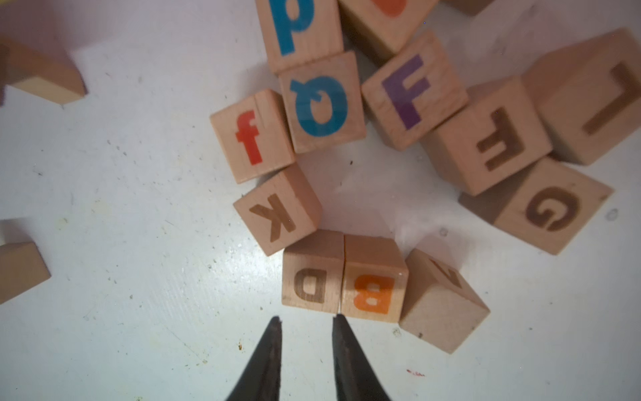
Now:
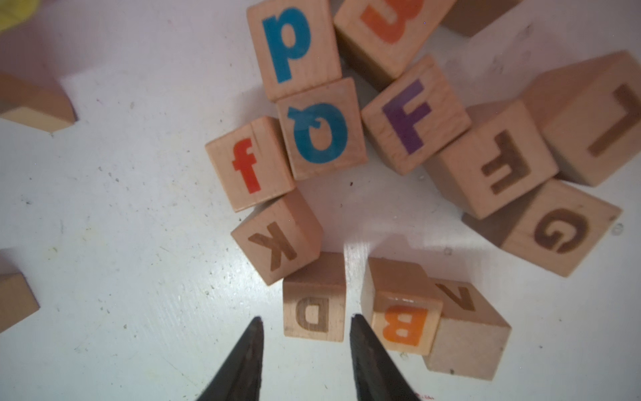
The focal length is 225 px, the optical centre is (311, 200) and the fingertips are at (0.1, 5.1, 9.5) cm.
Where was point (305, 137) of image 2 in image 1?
[307, 110]
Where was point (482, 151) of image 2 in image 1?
[478, 128]
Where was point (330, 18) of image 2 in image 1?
out of view
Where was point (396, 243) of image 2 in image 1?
[393, 222]
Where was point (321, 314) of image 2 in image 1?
[318, 285]
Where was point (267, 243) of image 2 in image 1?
[267, 215]
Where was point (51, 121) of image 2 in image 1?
[62, 92]
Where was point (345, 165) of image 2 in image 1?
[345, 139]
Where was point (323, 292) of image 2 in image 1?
[322, 265]
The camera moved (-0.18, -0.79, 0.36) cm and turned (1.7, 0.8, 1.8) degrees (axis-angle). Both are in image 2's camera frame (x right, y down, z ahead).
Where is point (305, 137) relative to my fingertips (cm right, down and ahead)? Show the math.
Match in image 1: (307, 110)
Lens distortion: small, but non-square pixels can throw off triangulation
Depth by eye ≈ 8.7 cm
Right of the camera = (x - centre x) * depth / focal length = (305 - 311) * 8.7 / 225 = -0.2 cm
Down from the camera = (y - centre y) * depth / focal length = (137 - 200) * 8.7 / 225 = -2.4 cm
Offset = (right, down, depth) - fingertips = (-0.2, -2.4, 8.7) - (0.1, 5.1, 9.5) = (-0.3, -7.5, -0.8) cm
Between the fingers? no
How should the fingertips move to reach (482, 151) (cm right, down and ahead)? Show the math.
Match in image 1: (478, 128)
Lens distortion: small
With the camera's turn undone = (478, 128) rotated by (-1.7, -0.8, -1.8) degrees = (469, 131)
Disparity in y = 131 - 151 = -20 px
Pixels from centre = 131 - 200 = -69 px
Depth = (focal length * move down - pixels from centre * move ahead) / disparity = (225 * (-0.79) - (-69) * 0.36) / (-20) = (-177.75 - (-24.84)) / (-20) = -152.91 / (-20) = 7.6 cm
Right of the camera ≈ 5.8 cm
Down from the camera ≈ -1.5 cm
Offset = (right, down, depth) - fingertips = (5.8, -1.5, 7.6) - (0.1, 5.1, 9.5) = (5.7, -6.6, -1.9) cm
Between the fingers? no
